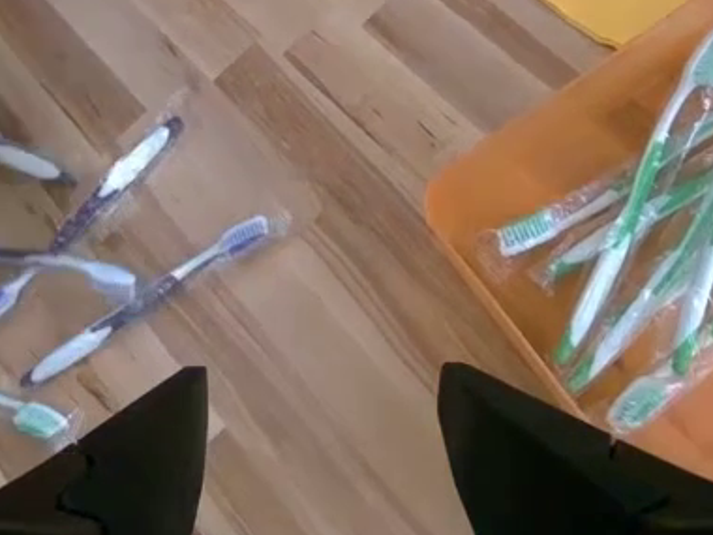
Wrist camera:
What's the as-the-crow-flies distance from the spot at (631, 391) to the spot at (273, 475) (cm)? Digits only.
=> 18.9
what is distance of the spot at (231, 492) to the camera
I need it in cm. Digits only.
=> 33.0
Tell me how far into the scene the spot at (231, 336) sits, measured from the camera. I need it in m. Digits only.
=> 0.350
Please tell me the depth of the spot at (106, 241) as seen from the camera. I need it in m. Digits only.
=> 0.372
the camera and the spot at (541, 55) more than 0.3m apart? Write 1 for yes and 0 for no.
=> 1
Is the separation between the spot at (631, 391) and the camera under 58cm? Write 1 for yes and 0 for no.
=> 1
